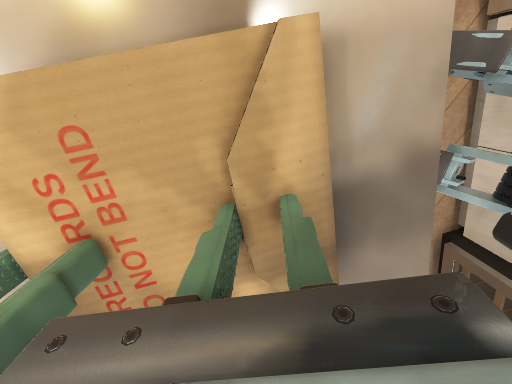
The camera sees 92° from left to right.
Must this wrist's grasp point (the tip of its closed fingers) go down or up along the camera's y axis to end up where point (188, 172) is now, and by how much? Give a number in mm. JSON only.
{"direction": "up", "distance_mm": 24}

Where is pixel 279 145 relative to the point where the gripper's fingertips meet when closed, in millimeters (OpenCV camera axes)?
(10, -39, -16)

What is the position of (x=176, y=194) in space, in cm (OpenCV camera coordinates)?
(-4.7, 0.1, 14.5)

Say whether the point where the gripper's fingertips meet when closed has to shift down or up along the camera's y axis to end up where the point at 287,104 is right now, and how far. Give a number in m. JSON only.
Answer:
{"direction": "up", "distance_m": 0.059}

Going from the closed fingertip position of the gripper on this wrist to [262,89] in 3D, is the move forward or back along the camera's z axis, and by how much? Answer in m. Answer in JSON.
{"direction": "back", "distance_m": 0.029}

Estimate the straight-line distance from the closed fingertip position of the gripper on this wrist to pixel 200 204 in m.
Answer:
0.04

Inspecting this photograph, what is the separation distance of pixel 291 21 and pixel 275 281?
15.2cm

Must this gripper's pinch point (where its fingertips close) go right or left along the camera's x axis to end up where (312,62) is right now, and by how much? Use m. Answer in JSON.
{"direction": "right", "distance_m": 0.026}

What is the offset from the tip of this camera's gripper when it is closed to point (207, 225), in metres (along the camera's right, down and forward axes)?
(-0.033, 0.008, 0.003)

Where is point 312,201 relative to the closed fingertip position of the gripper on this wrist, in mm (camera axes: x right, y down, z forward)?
(33, -7, 3)

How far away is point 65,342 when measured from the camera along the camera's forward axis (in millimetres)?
62

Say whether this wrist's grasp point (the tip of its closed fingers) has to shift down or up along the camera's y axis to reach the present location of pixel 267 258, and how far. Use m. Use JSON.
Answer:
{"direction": "down", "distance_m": 0.030}

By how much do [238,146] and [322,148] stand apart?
0.05 metres

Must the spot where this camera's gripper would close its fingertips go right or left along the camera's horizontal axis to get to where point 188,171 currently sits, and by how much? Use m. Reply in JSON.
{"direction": "left", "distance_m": 0.041}

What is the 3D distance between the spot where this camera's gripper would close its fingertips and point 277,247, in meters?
0.03

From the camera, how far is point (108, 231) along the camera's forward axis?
0.15 metres

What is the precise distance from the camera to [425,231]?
0.742 feet

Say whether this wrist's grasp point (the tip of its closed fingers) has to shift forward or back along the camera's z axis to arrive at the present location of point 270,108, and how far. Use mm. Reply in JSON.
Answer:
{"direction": "back", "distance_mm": 25}

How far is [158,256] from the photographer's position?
158mm

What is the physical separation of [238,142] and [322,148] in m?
0.05
